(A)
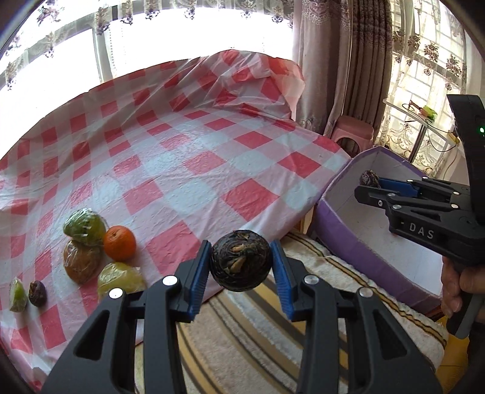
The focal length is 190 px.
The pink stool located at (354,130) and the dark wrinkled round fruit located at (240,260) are 122.5cm apart.
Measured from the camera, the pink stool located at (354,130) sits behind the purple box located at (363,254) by 79.8cm.
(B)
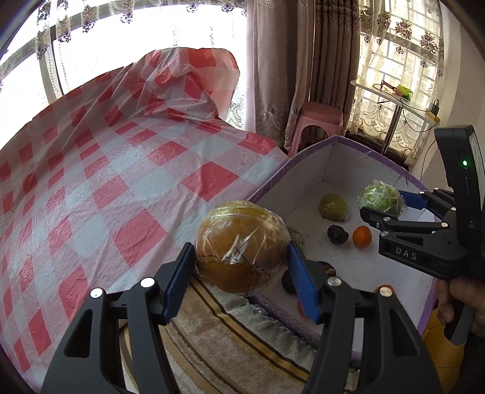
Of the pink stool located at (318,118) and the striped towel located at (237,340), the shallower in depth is the striped towel.
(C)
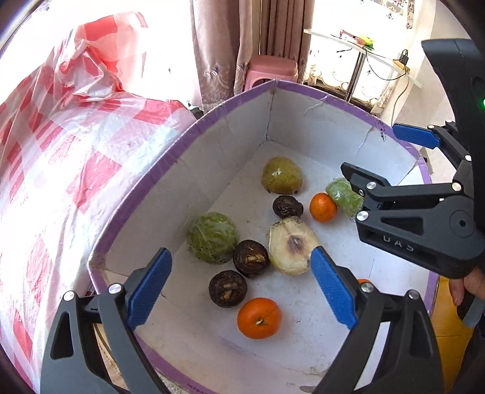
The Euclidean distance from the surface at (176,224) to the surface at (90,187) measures 9.8cm.
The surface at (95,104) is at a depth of 21.1cm.
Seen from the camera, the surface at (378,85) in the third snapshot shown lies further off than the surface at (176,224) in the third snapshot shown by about 86.9cm.
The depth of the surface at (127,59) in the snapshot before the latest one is 45.8cm.
